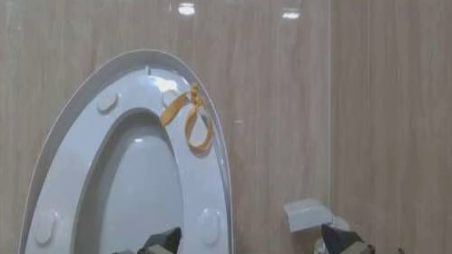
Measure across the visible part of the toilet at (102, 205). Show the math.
Real size ≈ 38.4 cm
Edges: (26, 205), (230, 205)
Size in the image = 230 − 26 = 204 px
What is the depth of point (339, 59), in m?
0.81
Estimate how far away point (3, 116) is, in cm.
83.3
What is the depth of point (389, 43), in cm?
53.4
